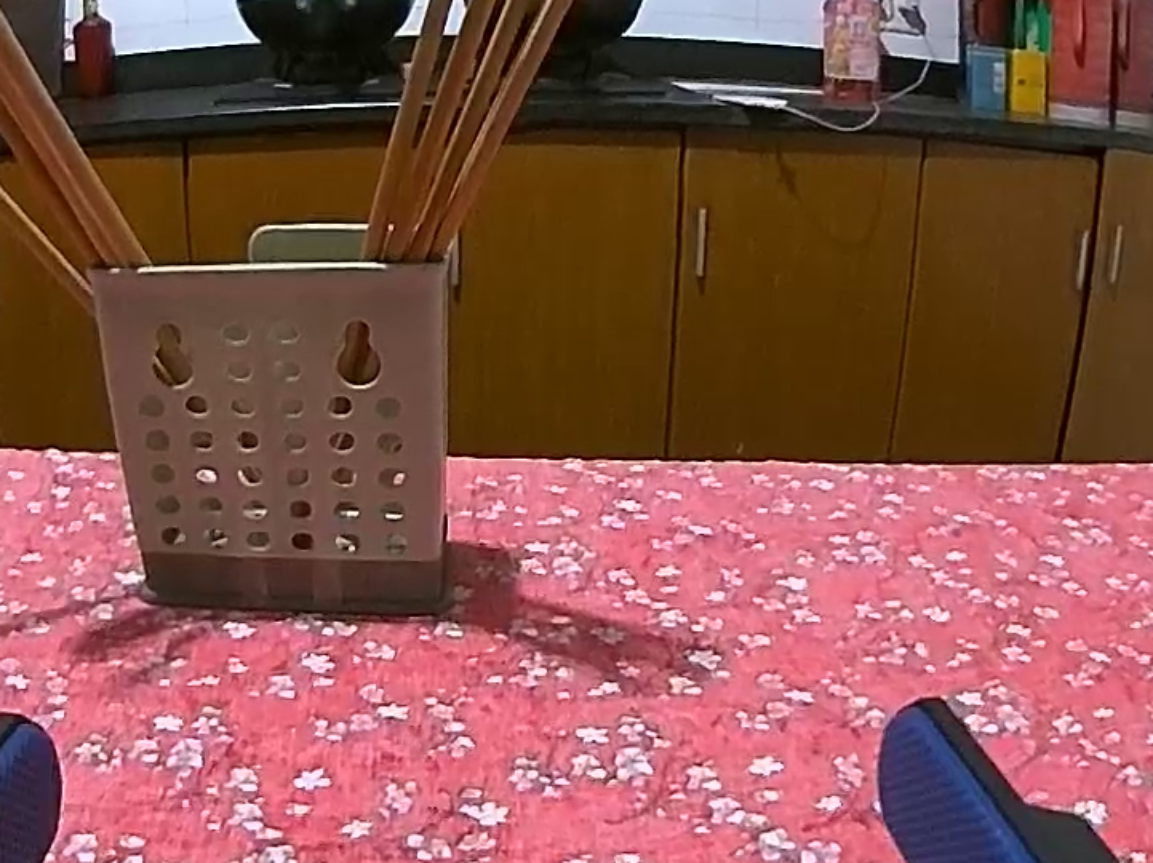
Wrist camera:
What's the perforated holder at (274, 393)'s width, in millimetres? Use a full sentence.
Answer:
The true width of the perforated holder at (274, 393) is 131 millimetres.
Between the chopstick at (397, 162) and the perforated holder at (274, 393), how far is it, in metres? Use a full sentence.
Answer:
The chopstick at (397, 162) lies at a distance from the perforated holder at (274, 393) of about 0.099 metres.
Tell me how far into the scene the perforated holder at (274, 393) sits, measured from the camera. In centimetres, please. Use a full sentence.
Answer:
From where the picture was taken, the perforated holder at (274, 393) is about 36.3 centimetres away.
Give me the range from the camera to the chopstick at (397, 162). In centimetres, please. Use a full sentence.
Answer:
Measured from the camera, the chopstick at (397, 162) is 32.4 centimetres away.
